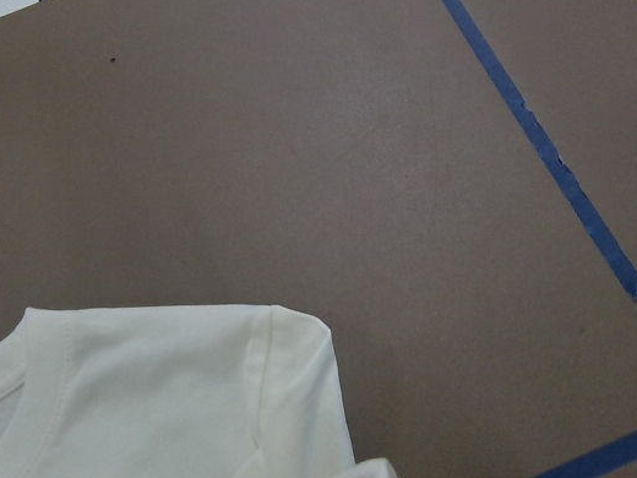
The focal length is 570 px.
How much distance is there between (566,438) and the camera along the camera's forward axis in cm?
24.9

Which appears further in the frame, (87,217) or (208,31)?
(208,31)

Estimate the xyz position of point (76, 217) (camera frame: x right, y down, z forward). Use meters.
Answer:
(-0.140, -0.013, 0.333)

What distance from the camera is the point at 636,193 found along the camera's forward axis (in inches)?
11.28

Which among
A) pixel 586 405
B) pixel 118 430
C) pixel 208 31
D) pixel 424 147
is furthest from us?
pixel 208 31

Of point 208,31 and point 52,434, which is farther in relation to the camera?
point 208,31

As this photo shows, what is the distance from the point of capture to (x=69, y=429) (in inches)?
11.28

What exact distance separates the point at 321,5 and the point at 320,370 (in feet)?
0.773

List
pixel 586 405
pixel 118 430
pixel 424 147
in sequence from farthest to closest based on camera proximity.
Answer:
1. pixel 424 147
2. pixel 118 430
3. pixel 586 405

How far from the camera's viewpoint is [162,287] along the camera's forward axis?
308 mm

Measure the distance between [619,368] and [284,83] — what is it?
24.0 centimetres

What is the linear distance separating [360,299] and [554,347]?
9.5 centimetres

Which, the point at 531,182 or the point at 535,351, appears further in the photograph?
the point at 531,182

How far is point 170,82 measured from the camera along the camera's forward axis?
361mm

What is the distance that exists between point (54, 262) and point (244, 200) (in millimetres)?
112

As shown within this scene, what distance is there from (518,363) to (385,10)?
0.230 metres

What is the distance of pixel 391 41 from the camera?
34.7 cm

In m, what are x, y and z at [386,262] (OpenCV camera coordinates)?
(0.035, 0.012, 0.294)

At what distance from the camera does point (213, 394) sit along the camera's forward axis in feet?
0.925

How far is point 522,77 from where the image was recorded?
12.73 inches

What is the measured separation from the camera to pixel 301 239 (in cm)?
30.6

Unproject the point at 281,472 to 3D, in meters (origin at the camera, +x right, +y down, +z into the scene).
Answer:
(-0.016, 0.102, 0.251)

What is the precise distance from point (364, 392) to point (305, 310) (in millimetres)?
51
